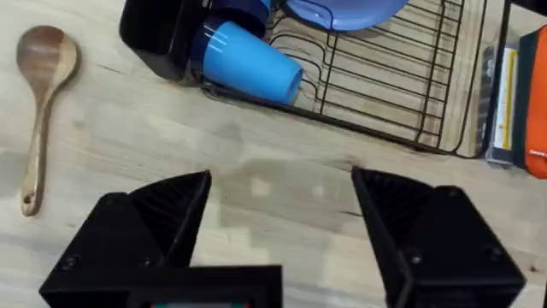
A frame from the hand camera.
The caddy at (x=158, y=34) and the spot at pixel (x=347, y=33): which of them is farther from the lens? the spot at pixel (x=347, y=33)
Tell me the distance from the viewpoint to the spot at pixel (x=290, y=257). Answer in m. ~0.441 m
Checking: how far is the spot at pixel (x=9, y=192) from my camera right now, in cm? ~39.9 cm
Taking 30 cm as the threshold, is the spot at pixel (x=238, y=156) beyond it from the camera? yes
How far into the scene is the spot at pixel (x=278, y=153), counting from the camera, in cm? ~45.0 cm
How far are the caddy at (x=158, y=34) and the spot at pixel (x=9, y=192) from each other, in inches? ~11.0 in
